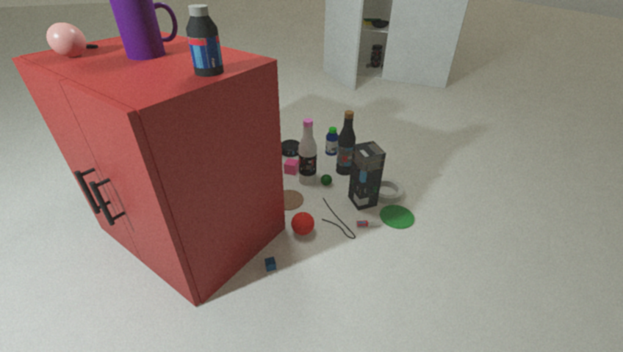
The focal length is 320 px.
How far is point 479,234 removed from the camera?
921 millimetres

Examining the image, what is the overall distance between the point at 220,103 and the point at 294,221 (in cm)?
41.9

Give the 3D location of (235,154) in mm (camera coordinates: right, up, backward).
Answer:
(-153, 44, -646)

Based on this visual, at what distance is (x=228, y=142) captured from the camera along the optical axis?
2.031ft

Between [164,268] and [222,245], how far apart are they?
144 millimetres

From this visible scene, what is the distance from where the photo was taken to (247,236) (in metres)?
0.787

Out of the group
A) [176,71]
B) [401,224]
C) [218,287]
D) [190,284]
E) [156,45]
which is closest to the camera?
[176,71]

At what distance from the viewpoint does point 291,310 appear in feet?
2.376

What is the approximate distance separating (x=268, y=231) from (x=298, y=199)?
197 mm

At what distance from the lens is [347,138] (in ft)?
3.469

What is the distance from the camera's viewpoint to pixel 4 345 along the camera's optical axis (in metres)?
0.654

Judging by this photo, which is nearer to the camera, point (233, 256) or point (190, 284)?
point (190, 284)

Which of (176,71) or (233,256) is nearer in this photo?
(176,71)

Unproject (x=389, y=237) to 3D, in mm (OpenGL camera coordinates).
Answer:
(218, -175, -905)

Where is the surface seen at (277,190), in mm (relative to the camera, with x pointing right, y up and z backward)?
(-87, -37, -822)

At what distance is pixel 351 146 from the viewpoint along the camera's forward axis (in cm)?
107.4

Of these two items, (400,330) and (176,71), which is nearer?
(176,71)

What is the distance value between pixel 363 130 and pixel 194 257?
96.1 cm

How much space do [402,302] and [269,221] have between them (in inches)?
14.85

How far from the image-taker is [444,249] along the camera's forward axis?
0.873 m

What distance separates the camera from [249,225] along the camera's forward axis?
77.6cm

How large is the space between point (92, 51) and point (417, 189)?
37.93 inches

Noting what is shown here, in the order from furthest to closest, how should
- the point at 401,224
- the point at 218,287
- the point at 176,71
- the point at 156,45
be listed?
the point at 401,224 → the point at 218,287 → the point at 156,45 → the point at 176,71
